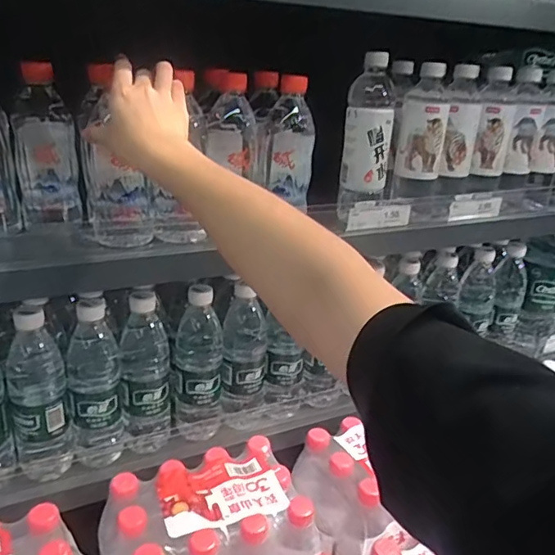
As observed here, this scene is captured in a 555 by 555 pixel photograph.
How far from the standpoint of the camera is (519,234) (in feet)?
3.077

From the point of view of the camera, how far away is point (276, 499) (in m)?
0.652

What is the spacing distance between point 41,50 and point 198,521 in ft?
1.822

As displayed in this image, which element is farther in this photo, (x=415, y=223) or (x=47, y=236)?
(x=415, y=223)

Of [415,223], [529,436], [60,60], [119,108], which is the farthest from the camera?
[415,223]

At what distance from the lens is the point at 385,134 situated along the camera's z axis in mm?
692

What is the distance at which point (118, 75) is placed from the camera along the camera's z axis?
0.525 metres

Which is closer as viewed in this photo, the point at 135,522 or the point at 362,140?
the point at 135,522

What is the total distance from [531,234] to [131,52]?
2.359ft

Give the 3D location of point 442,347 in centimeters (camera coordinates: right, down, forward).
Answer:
(7.9, 3.4, 25.4)

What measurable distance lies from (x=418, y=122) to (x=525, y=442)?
590mm

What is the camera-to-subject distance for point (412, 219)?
2.500 ft

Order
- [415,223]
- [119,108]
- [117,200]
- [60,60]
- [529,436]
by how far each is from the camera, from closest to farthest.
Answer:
1. [529,436]
2. [119,108]
3. [60,60]
4. [117,200]
5. [415,223]

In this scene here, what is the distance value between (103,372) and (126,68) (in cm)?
36.6

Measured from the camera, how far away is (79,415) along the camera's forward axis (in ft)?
2.181

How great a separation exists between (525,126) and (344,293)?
0.624 metres

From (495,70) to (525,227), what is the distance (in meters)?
0.283

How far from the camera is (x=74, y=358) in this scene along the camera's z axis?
2.159ft

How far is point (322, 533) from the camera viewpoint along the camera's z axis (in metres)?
0.727

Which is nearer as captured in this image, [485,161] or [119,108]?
[119,108]

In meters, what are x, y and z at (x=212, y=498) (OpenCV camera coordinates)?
(-0.079, 0.268, 0.645)

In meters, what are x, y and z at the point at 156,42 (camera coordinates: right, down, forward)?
(-0.149, -0.290, 0.653)

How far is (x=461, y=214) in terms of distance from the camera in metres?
0.792
